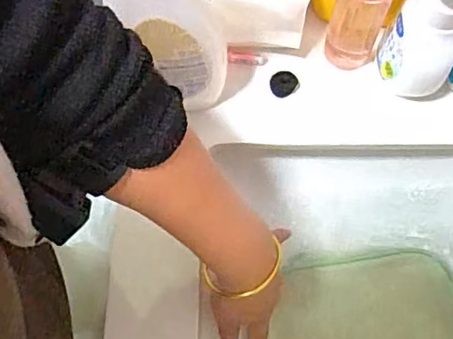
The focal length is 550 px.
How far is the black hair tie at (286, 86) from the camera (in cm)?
53.8
